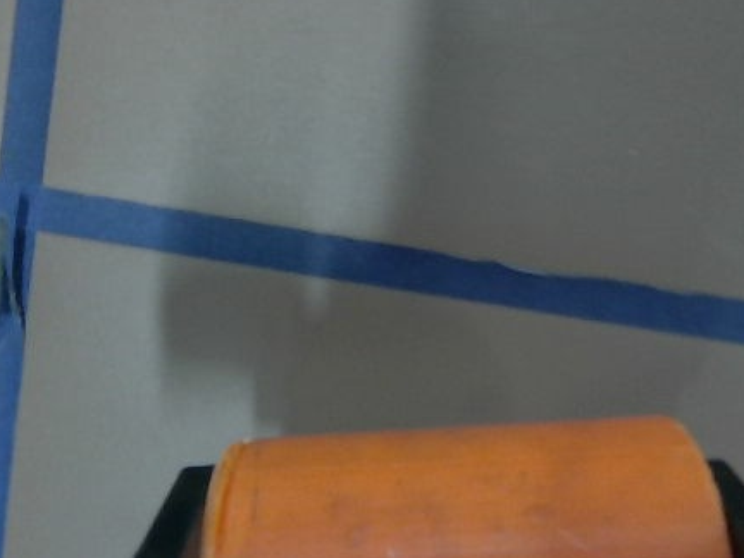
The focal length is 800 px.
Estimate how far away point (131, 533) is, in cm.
18.5
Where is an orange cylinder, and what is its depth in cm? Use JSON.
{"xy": [465, 517], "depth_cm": 11.3}
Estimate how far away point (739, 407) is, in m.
0.178
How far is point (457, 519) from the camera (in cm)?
11.3
